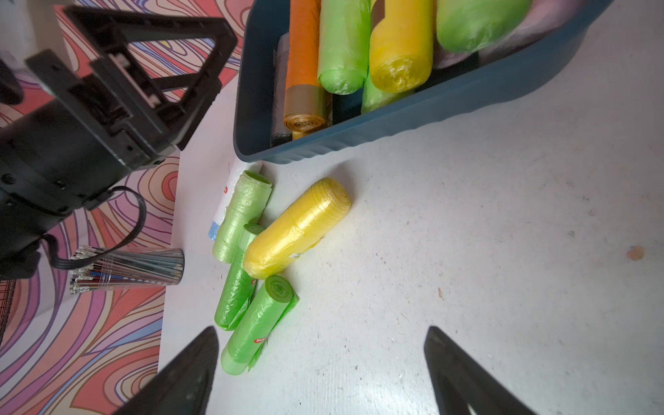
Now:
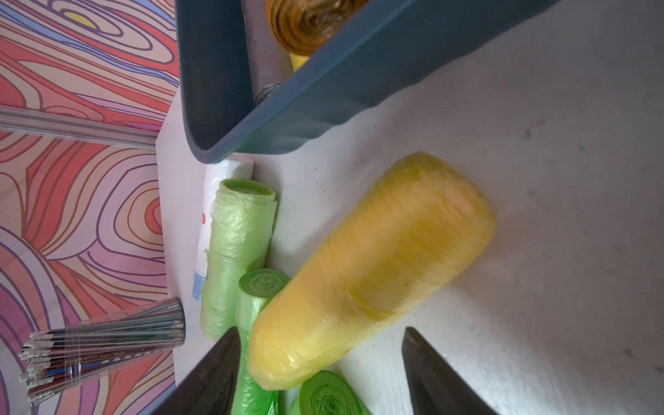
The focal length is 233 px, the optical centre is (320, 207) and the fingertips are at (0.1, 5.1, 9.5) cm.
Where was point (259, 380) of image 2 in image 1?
[247, 270]
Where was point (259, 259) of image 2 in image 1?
[255, 218]
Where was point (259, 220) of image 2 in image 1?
[261, 196]
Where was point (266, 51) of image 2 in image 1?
[281, 115]
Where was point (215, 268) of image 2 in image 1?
[230, 217]
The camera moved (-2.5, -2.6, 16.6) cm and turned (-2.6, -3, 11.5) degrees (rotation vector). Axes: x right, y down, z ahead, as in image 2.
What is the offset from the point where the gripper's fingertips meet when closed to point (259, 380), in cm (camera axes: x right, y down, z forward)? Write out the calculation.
Match in image 1: (247, 270)
Lens distortion: small
Corrected for the turn = (247, 270) rotated by (2.6, 3, -11.5) degrees = (273, 270)
Shift in y = 270 − 380 = -110 px
Pixels from centre = 270 − 207 = 63 px
Depth = (focal length × move down − pixels from centre × move ahead) ÷ shift = (233 × (-2.6) − 63 × 16.6) ÷ (-110) = (-605.8 − 1045.8) ÷ (-110) = -1651.6 ÷ (-110) = 15.0 cm
Right of the camera ≈ -4.0 cm
Down from the camera ≈ 10.4 cm
From the fingertips = (right, down, depth) − fingertips = (-4.0, 10.4, 15.0) − (0.1, 5.1, 9.5) = (-4.1, 5.3, 5.5) cm
Is that point where the fingertips would close? no
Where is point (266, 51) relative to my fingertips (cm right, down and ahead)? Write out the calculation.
Match in image 1: (281, 115)
Lens distortion: small
Corrected for the turn = (281, 115) rotated by (2.6, 3, -11.5) degrees = (274, 112)
Shift in y = 112 − 51 = 61 px
Pixels from centre = 112 − 207 = -95 px
Depth = (focal length × move down − pixels from centre × move ahead) ÷ shift = (233 × (-2.6) − (-95) × 16.6) ÷ 61 = (-605.8 − (-1577)) ÷ 61 = 971.2 ÷ 61 = 15.9 cm
Right of the camera ≈ -3.7 cm
Down from the camera ≈ -9.9 cm
From the fingertips = (right, down, depth) − fingertips = (-3.7, -9.9, 15.9) − (0.1, 5.1, 9.5) = (-3.8, -15.0, 6.4) cm
Is that point where the fingertips would close? no
